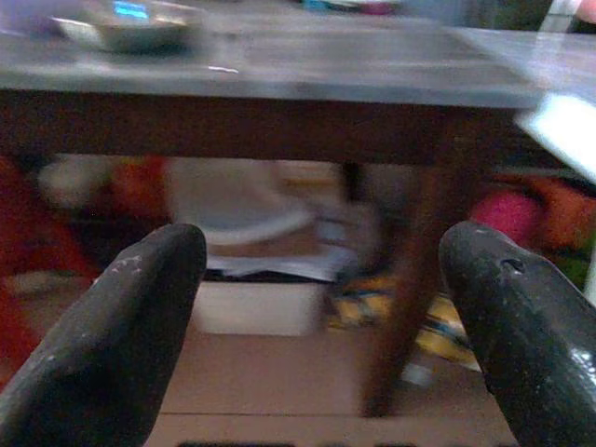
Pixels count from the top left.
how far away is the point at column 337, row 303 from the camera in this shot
0.900 m
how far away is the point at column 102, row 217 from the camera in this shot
0.878 m
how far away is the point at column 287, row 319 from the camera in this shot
0.863 m
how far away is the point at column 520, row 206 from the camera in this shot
0.832 m
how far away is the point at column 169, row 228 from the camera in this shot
0.091 m
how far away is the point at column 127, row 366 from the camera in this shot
0.061 m
